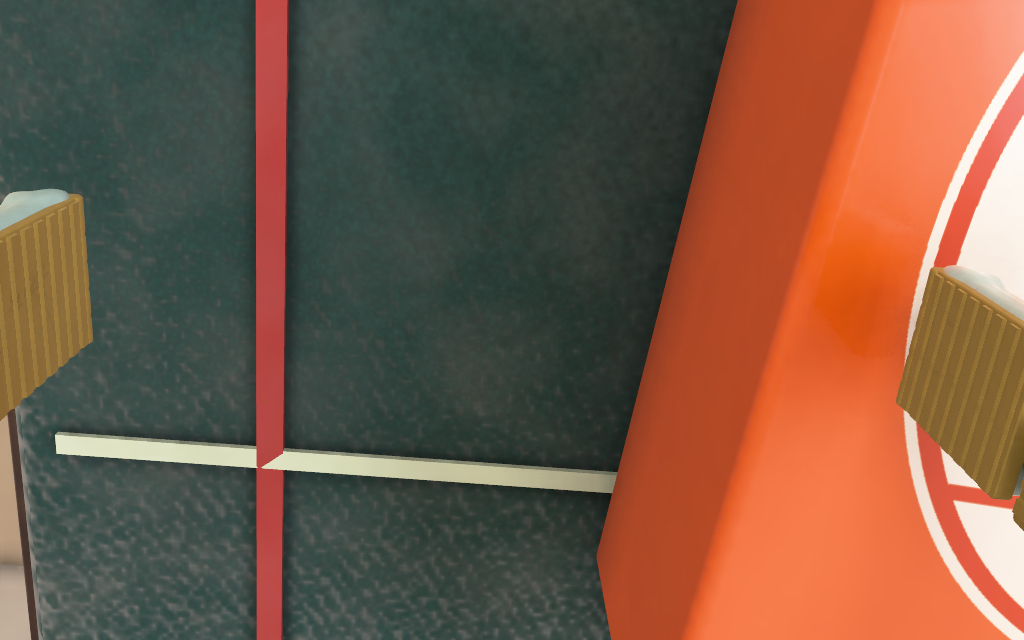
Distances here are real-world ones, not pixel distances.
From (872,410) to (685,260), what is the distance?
0.10m

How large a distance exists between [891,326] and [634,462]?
0.14 meters

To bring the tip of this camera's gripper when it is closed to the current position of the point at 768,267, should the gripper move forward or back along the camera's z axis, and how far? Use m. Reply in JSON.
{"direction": "forward", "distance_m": 0.032}

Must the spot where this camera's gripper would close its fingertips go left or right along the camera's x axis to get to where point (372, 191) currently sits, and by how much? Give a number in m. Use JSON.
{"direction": "left", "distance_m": 0.048}

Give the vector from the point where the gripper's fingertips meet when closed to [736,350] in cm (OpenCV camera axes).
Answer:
(6.0, 1.2, 4.5)

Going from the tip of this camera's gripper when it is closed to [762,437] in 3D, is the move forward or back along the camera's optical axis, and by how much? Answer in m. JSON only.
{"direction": "forward", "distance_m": 0.027}

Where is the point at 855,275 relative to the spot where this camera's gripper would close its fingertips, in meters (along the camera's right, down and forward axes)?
(0.079, -0.006, 0.012)

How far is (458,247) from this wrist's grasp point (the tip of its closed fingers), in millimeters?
135

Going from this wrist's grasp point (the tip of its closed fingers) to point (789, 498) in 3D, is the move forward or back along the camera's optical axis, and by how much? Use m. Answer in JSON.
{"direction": "forward", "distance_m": 0.033}

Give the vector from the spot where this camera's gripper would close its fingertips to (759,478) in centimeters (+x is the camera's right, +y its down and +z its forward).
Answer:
(6.2, 4.3, 3.0)

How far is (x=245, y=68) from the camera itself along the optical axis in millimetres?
309

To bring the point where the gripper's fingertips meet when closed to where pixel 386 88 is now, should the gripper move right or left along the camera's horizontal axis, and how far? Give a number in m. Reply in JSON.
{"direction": "left", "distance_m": 0.042}

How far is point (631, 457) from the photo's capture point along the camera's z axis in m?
0.34

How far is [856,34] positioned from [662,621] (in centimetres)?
16.8

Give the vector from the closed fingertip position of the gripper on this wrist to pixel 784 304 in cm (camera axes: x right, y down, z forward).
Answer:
(6.4, 0.0, 1.8)

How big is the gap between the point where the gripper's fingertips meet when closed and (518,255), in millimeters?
135

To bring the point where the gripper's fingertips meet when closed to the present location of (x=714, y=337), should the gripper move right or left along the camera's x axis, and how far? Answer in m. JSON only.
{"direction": "right", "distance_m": 0.058}

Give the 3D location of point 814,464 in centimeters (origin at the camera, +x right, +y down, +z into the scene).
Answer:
(7.5, 3.6, 22.9)

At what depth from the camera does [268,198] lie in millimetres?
320

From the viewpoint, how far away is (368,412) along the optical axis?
35.5 centimetres
